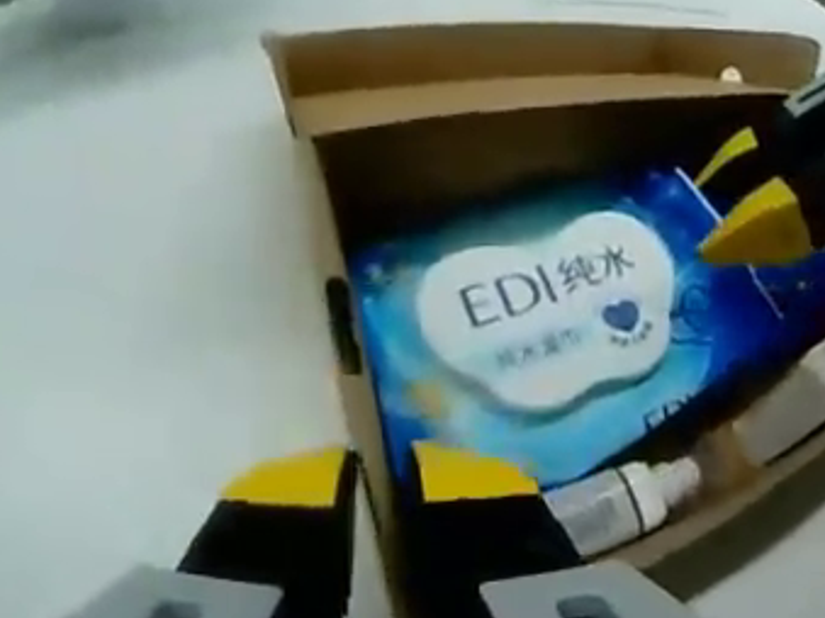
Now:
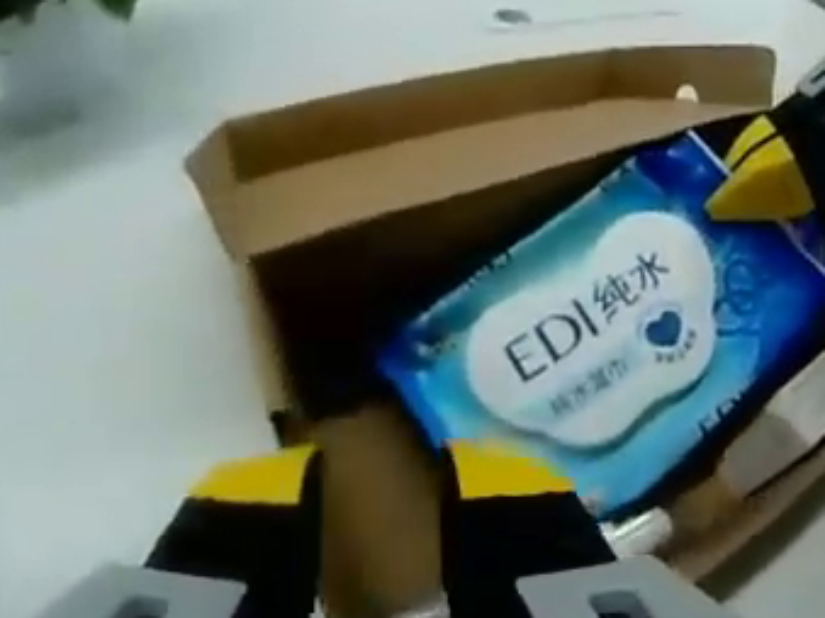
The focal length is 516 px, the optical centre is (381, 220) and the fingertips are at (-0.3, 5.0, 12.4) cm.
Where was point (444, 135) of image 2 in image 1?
[500, 78]
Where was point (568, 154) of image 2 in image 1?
[629, 92]
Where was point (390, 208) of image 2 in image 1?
[463, 106]
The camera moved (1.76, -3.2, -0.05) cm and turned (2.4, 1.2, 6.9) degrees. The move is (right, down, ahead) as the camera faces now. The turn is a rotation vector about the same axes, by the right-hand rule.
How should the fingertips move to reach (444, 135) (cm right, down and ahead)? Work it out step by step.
Same point in image 1: (500, 78)
Lens distortion: too large to triangulate
Depth by eye ≈ 33.1 cm
Right of the camera ≈ 4.1 cm
Down from the camera ≈ -5.6 cm
From the fingertips = (right, down, depth) - fingertips = (4.1, -5.6, 33.1) - (-0.3, 5.0, 12.4) = (4.4, -10.6, 20.7) cm
Between the fingers? no
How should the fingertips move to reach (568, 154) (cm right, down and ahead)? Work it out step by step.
Same point in image 1: (629, 92)
Lens distortion: too large to triangulate
Depth by eye ≈ 21.1 cm
Right of the camera ≈ 8.1 cm
Down from the camera ≈ -2.9 cm
From the fingertips = (right, down, depth) - fingertips = (8.1, -2.9, 21.1) - (-0.3, 5.0, 12.4) = (8.4, -7.9, 8.7) cm
Between the fingers? no
